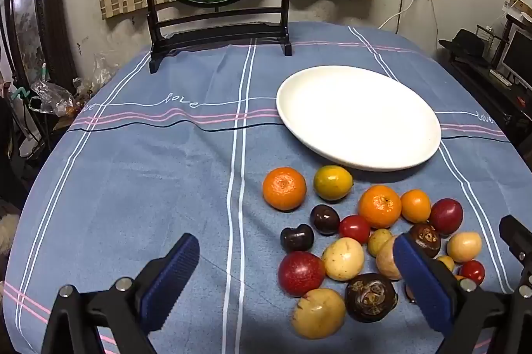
1. How broad is the yellow round fruit at x=333, y=181, in inches?
1.6 inches
